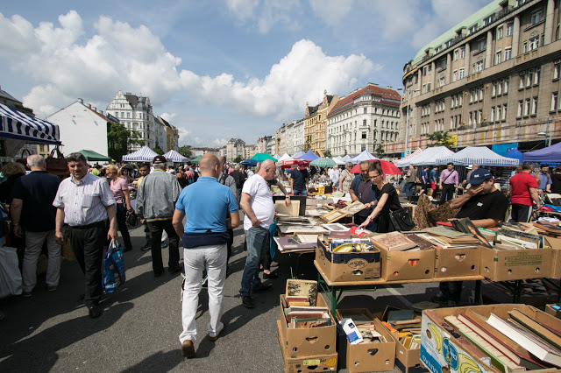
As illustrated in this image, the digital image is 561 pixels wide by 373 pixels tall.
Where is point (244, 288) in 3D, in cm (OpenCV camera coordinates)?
(-47, 134, 361)

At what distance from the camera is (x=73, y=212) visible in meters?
3.34

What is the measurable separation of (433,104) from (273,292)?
155 ft

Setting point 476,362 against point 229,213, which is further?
point 229,213

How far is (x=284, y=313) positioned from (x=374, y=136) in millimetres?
76331

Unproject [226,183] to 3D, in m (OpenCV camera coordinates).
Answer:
(-1.19, -0.07, 6.07)

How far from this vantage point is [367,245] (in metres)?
2.61

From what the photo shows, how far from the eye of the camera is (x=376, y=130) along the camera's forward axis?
7331cm

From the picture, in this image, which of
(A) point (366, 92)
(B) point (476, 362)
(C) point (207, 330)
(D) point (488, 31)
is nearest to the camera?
(B) point (476, 362)

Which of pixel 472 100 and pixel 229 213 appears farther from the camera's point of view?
pixel 472 100

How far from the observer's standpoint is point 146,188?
4.59 meters

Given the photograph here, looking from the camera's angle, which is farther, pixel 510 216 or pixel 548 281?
pixel 510 216

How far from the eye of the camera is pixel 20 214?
379cm

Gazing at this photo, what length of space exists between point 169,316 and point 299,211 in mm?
2892

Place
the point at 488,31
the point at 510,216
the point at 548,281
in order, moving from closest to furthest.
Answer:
the point at 548,281
the point at 510,216
the point at 488,31

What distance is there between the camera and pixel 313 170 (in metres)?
27.1

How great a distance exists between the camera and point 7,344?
288cm

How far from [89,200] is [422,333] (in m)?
3.82

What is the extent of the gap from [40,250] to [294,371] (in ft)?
13.2

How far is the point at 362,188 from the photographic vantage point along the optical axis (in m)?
5.25

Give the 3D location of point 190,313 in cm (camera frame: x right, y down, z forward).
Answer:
(-88, 123, 268)

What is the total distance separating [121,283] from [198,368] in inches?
75.8

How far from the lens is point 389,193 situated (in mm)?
4113
